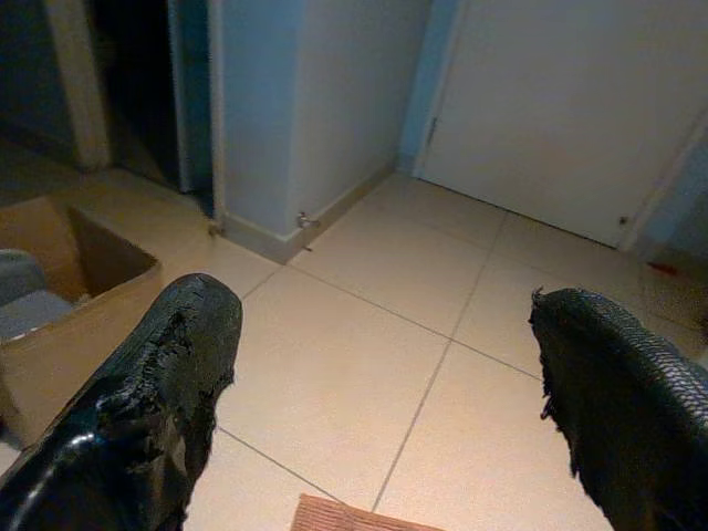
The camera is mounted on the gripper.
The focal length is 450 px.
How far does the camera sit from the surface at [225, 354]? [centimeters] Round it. 9 cm.
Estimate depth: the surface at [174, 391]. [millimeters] 66 mm.
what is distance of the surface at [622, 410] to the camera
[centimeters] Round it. 7 cm.
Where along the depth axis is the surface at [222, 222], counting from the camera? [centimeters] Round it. 143 cm.
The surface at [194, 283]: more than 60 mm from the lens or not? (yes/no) Yes.
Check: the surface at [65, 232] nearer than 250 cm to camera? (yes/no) Yes.
